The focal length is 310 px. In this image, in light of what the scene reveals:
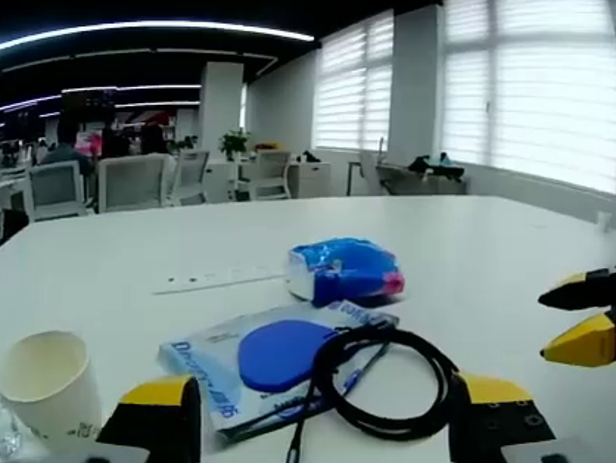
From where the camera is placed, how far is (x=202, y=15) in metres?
3.480

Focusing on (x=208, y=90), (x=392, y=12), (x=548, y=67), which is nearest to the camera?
(x=548, y=67)

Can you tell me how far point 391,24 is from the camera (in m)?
3.118

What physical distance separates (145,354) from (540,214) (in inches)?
62.80

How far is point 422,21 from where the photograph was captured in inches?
102.19

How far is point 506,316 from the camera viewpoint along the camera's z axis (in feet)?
1.156

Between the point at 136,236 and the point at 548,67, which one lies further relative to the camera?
the point at 548,67

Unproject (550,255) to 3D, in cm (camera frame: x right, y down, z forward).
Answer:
(60.9, 6.2, 60.7)

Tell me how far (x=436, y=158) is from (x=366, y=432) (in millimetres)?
2781

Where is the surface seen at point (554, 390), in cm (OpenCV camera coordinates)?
(23.8, 15.8, 20.2)

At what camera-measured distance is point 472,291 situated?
0.434m

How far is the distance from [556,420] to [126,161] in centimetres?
205.3

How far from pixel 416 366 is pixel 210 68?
626.6cm

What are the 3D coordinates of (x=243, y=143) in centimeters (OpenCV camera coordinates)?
(-82.2, -110.1, 376.5)

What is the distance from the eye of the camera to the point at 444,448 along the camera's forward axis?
171 mm

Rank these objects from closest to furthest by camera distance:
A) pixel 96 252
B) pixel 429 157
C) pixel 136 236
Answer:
1. pixel 96 252
2. pixel 136 236
3. pixel 429 157

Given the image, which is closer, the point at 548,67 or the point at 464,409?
the point at 464,409

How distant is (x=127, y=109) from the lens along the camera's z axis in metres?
4.930

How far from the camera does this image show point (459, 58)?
7.550ft

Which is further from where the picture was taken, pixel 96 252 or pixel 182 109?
pixel 182 109

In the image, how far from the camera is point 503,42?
1859mm

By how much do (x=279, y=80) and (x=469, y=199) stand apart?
5.379 m

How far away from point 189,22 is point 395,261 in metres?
4.738
